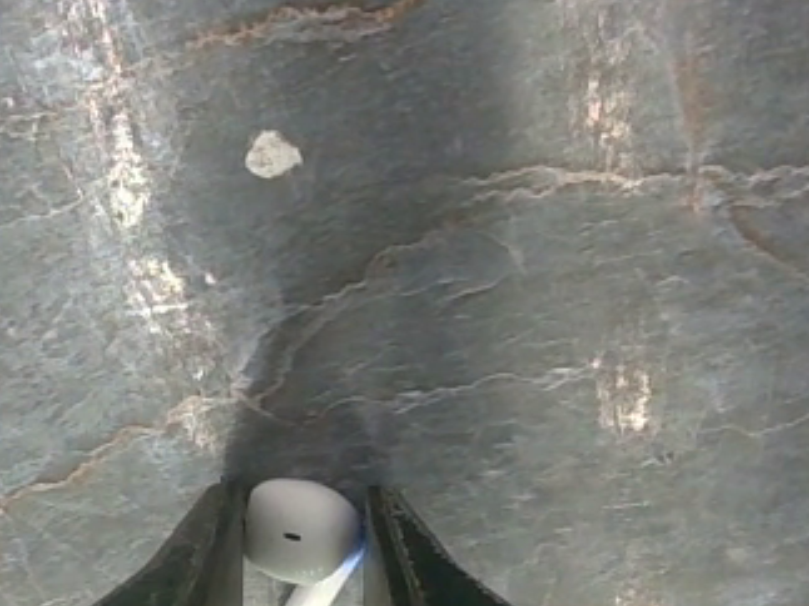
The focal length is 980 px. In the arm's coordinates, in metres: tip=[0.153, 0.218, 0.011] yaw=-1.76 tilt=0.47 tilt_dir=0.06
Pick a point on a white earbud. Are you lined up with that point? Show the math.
White earbud: at (304, 529)
Going straight down, the gripper lands at: (306, 506)
Error right in the image ≈ -0.001 m
Error up in the image ≈ -0.002 m
Image right, in the arm's axes = (cos(yaw), sin(yaw)) = (cos(-1.76), sin(-1.76)) = (-0.188, -0.982)
Image up, in the arm's axes = (-sin(yaw), cos(yaw)) = (0.982, -0.188)
Move = error right · image right + error up · image up = -0.001 · (-0.188, -0.982) + (-0.002) · (0.982, -0.188) = (-0.002, 0.001) m
Target = tip + move = (0.153, 0.218) + (-0.002, 0.001) = (0.151, 0.219) m
Length of the move = √((-0.002)² + 0.001²) = 0.002 m
Lined up (within 0.02 m)? 0.002 < 0.02, so yes
